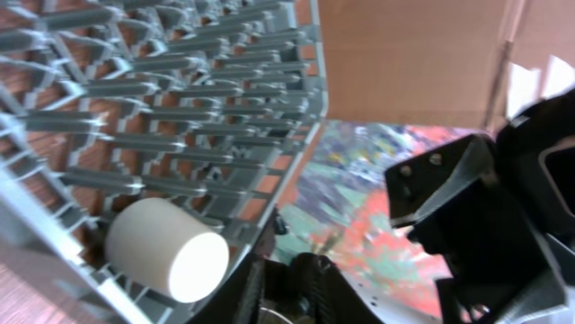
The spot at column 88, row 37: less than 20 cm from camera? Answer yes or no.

No.

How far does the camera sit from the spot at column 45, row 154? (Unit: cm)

About 23.0 cm.

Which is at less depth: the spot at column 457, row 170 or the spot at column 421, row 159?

The spot at column 457, row 170.

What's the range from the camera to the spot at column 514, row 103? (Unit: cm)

About 67.1 cm.

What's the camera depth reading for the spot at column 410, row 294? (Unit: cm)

About 117.0 cm.

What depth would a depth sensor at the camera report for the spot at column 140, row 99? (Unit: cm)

About 30.2 cm.

